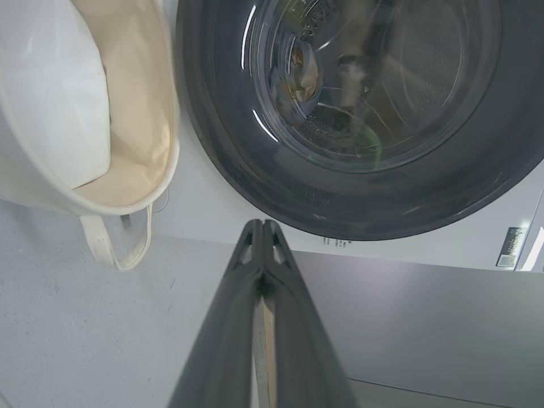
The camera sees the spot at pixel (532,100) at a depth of 27.0 cm.
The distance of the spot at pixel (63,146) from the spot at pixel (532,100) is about 47.5 cm.
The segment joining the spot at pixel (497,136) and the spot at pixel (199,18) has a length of 35.3 cm.
